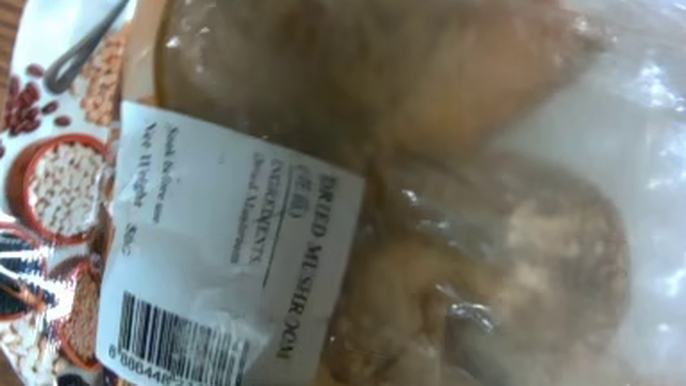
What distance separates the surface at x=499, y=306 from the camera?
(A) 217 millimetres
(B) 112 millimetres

B

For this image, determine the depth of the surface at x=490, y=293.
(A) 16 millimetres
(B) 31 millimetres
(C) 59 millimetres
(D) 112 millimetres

D

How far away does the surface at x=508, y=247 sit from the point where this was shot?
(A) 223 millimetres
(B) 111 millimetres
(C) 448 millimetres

B

